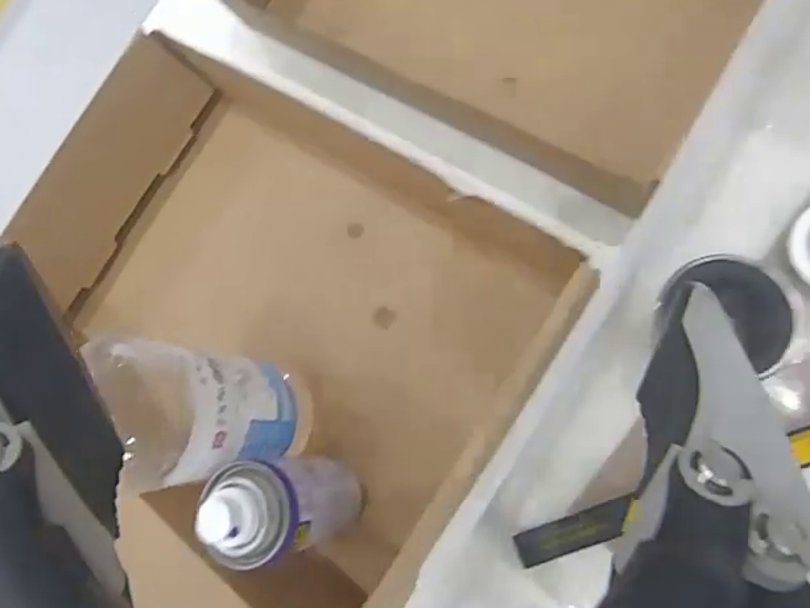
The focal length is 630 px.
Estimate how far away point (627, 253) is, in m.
0.237
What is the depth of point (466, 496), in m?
0.238
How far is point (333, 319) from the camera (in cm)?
37.7
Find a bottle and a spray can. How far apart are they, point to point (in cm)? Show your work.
Bottle: at (189, 416), depth ≈ 26.0 cm
Spray can: at (259, 513), depth ≈ 25.8 cm
Difference in the image plane ≈ 4.9 cm
Depth difference = 26.0 − 25.8 = 0.2 cm
Distance = √(difference in the image plane² + depth difference²) = √(4.9² + 0.2²) = 4.9 cm
